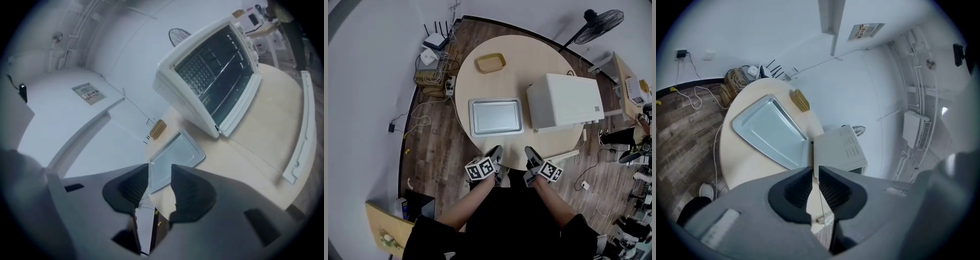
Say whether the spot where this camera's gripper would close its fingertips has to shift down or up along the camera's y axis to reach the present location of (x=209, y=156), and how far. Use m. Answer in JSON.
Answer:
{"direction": "down", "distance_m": 0.038}

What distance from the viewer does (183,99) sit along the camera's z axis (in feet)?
0.548

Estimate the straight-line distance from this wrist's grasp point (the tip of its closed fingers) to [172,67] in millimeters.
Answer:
171

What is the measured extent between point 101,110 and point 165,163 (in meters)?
1.292

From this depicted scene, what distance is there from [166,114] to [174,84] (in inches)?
25.84

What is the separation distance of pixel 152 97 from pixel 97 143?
1388mm

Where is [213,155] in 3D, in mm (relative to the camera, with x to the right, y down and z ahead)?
(167, 87, 211)

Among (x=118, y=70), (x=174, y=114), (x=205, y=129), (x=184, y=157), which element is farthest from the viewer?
(x=118, y=70)

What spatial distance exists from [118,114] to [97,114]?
16.58 inches

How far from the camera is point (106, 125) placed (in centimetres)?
113.8

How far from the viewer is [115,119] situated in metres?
1.289

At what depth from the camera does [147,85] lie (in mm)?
1526

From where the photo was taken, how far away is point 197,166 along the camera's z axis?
23.2cm

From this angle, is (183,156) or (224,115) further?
(183,156)

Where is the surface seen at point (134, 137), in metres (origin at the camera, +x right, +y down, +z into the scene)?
(-0.516, 0.183, 1.404)

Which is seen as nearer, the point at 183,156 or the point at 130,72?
the point at 183,156

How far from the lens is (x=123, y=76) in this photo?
56.37 inches

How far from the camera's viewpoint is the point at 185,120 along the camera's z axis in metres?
0.445

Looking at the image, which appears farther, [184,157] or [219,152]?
[184,157]

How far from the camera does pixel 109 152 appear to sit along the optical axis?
942 mm

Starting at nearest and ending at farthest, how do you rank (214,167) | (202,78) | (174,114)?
1. (214,167)
2. (202,78)
3. (174,114)

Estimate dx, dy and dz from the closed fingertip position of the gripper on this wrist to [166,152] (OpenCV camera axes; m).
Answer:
(0.039, 0.082, 0.306)

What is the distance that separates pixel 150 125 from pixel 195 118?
166.7cm

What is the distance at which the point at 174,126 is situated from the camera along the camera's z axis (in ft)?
1.683

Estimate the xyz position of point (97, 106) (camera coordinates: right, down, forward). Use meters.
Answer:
(-1.046, -0.362, 1.033)

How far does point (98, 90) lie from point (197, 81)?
1779 millimetres

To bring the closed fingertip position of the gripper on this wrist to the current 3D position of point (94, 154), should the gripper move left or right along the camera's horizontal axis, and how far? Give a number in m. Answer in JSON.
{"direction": "left", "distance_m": 0.852}
